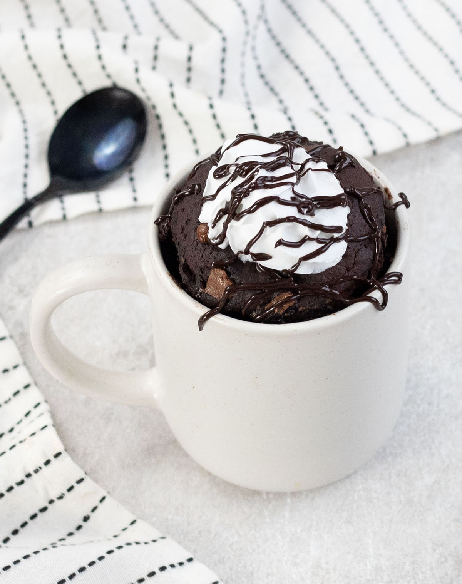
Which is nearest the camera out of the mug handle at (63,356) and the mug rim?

The mug rim.

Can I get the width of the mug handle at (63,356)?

4.3 cm.

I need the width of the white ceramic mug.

11.6 cm.

